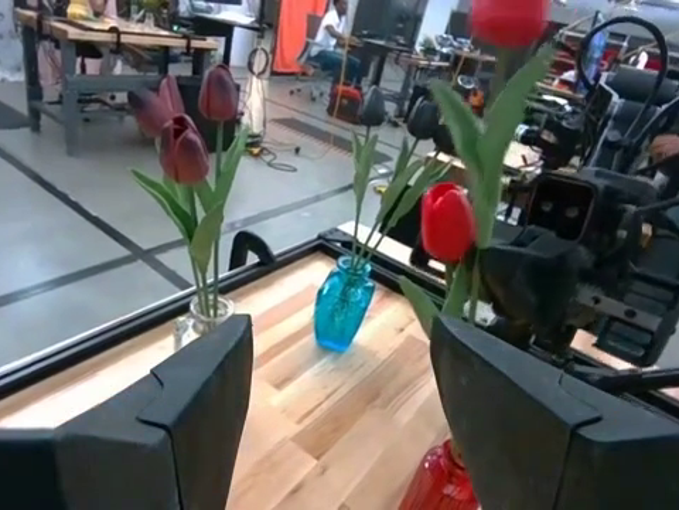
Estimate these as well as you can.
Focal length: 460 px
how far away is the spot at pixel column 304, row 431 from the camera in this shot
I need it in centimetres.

Around 50.3 cm.

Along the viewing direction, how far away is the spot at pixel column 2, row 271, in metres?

Around 1.901 m.

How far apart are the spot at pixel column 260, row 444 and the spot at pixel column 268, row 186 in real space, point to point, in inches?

Around 119.6 in.

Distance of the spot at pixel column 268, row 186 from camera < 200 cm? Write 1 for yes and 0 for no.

0

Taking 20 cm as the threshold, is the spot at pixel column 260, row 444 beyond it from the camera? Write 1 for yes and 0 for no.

1

